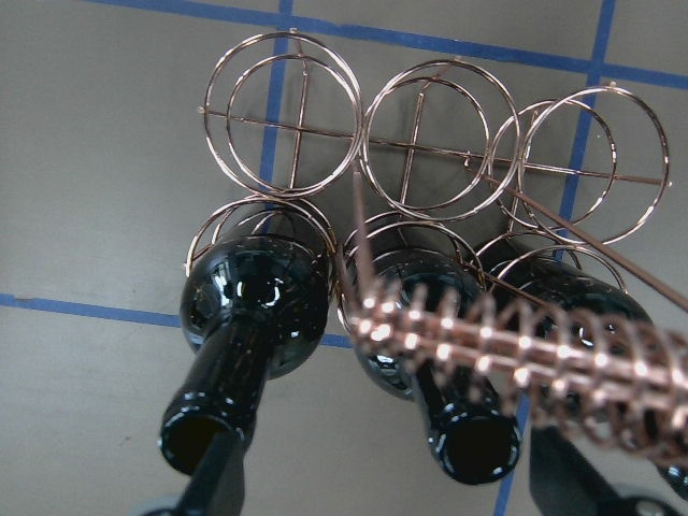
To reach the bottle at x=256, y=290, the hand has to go left.
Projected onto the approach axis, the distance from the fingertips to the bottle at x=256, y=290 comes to 0.063 m.
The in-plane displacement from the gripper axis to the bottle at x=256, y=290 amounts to 0.051 m to the left and 0.037 m up.
